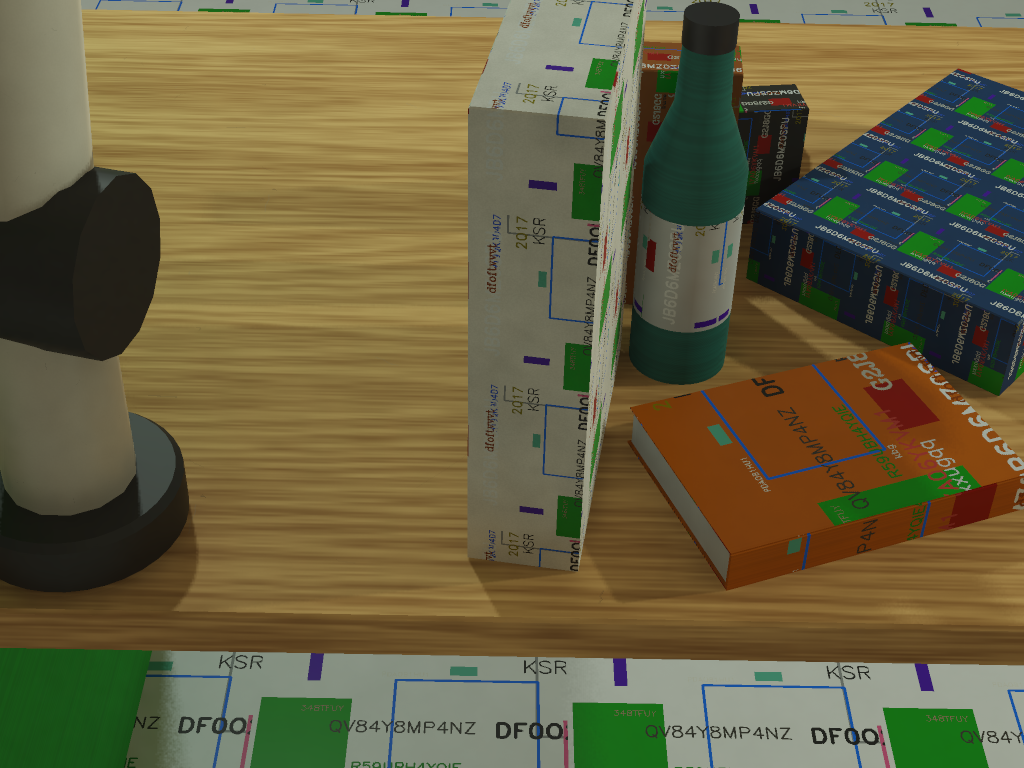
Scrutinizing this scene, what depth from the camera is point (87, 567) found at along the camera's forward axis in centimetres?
82.2

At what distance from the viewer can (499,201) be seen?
0.717m

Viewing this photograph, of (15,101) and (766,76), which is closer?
(15,101)

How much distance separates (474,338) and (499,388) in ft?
0.103

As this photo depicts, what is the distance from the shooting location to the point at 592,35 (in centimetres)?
74.5

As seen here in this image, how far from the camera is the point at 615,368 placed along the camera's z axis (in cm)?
97.6

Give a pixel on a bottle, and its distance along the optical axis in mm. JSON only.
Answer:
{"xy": [691, 211], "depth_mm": 902}

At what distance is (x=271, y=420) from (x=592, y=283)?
285mm

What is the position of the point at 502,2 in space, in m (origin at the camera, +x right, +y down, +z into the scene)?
(-0.018, -0.729, 3.058)

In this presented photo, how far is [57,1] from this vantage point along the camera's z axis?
2.263 ft

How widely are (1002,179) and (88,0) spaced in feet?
7.678

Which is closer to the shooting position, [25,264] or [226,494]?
[25,264]

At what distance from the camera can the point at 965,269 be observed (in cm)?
98.5

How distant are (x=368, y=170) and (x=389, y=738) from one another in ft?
2.390

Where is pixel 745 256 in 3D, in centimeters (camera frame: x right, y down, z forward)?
(15.9, -8.7, 109.2)

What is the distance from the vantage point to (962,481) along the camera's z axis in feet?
2.872

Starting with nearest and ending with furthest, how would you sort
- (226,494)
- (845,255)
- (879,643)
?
1. (879,643)
2. (226,494)
3. (845,255)

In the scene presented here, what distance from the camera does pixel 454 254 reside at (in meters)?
1.087
